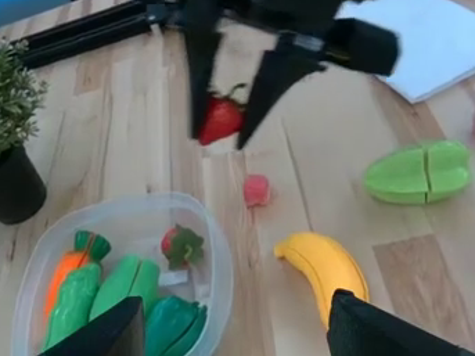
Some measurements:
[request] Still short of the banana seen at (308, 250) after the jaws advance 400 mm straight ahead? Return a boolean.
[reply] false
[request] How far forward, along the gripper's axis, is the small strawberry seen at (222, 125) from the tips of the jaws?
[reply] around 220 mm
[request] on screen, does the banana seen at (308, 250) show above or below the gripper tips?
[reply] above
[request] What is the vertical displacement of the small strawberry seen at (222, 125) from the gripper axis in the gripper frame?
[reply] up 22 mm
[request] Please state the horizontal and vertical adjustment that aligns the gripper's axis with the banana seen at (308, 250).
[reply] right 76 mm / down 69 mm
